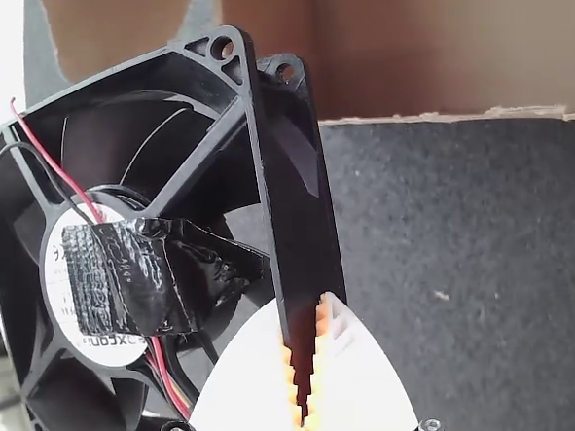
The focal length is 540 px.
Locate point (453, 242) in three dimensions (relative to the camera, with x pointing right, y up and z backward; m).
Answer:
(0.090, -0.015, -0.280)

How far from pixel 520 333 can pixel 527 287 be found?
0.027m

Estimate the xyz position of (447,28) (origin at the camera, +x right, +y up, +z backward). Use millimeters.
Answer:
(85, 100, -259)

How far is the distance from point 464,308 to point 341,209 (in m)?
0.093

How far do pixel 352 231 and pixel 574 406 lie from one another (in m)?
0.174

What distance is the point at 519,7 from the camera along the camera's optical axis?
0.234 meters

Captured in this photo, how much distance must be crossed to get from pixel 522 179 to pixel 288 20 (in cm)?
15.1

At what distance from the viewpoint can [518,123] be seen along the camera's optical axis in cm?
24.9

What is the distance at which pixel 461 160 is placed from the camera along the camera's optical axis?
27.0 cm

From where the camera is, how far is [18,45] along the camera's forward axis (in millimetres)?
520

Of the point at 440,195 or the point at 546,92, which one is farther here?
the point at 440,195

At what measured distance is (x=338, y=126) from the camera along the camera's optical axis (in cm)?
30.8

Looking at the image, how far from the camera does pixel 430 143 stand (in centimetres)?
27.8

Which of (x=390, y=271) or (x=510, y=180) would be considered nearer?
(x=510, y=180)

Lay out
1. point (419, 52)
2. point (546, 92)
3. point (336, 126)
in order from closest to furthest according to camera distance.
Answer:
point (546, 92) → point (419, 52) → point (336, 126)

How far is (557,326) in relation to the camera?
0.822 feet

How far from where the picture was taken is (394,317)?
307mm

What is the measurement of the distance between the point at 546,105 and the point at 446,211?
0.082m

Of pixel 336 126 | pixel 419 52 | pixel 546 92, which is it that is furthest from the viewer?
pixel 336 126

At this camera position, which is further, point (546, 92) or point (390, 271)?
point (390, 271)

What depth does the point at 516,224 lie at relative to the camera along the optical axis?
10.17 inches

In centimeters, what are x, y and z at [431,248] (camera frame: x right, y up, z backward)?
(7.9, -1.8, -28.8)
